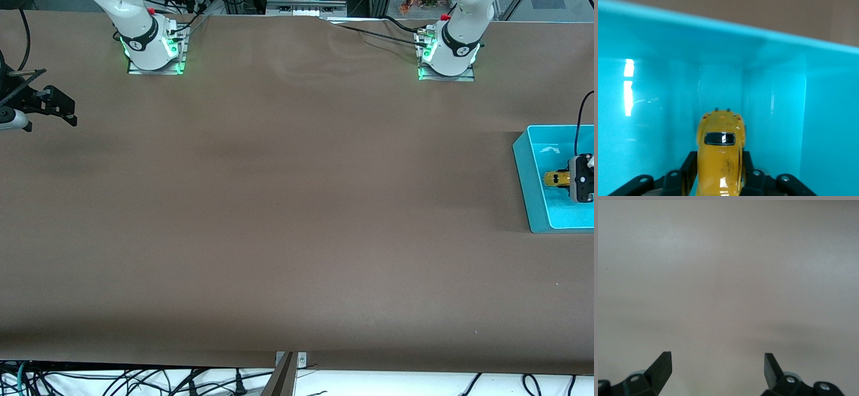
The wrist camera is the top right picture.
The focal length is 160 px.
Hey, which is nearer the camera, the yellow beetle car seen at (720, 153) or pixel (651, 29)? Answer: Pixel (651, 29), it seems.
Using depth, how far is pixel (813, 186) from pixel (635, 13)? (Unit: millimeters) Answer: About 269 mm, straight-line.
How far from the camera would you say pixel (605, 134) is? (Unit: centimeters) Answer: Around 15 cm.
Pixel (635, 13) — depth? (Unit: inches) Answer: 3 in or so.
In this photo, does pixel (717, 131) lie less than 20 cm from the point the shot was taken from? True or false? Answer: True
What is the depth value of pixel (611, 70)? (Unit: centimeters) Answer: 15 cm, roughly.
